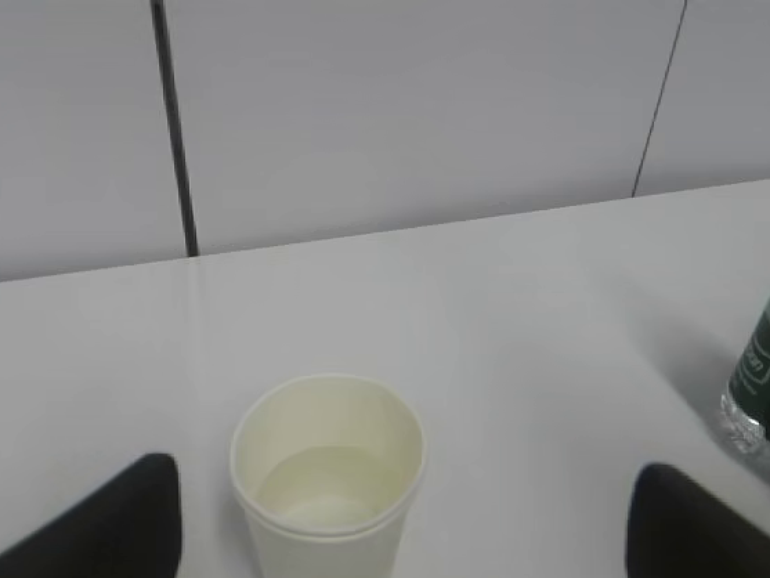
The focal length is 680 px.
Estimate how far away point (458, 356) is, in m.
0.410
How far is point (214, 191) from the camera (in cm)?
46.9
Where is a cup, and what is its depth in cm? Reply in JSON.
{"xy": [331, 448], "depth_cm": 27.7}
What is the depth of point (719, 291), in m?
0.486
